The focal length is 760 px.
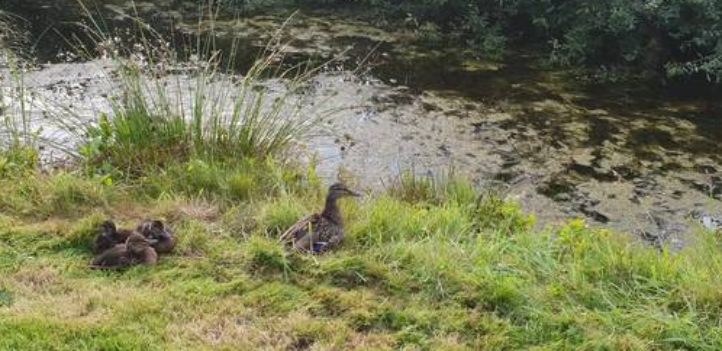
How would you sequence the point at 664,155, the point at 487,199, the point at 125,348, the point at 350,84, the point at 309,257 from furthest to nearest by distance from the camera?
the point at 350,84 > the point at 664,155 > the point at 487,199 > the point at 309,257 > the point at 125,348

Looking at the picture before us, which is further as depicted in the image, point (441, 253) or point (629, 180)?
point (629, 180)

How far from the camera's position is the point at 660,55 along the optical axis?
9.14 metres

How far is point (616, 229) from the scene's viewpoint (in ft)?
17.3

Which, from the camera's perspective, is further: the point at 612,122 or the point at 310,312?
the point at 612,122

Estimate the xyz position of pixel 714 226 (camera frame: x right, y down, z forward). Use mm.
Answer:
(2507, 366, 5383)

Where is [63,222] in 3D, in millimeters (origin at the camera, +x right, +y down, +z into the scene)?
(-1678, 265, 4329)

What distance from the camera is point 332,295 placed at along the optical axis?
3648 mm

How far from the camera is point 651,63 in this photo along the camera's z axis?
907cm

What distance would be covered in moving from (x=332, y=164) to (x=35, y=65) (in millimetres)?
3906

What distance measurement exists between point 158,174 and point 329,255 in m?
1.63

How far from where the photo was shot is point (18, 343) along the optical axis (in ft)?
10.2

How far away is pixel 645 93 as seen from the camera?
8463 mm

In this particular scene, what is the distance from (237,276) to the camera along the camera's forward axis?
3.81m

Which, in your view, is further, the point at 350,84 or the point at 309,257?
the point at 350,84

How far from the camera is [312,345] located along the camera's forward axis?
3234 mm

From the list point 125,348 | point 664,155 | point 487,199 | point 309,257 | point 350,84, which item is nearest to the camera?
point 125,348

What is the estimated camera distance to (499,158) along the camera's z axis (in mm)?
6536

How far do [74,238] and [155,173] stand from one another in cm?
101

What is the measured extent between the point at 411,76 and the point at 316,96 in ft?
4.71

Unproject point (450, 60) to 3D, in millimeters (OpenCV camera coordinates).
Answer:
(1111, -1435, 9488)

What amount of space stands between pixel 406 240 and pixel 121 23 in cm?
724

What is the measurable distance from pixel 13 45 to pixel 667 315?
315 inches
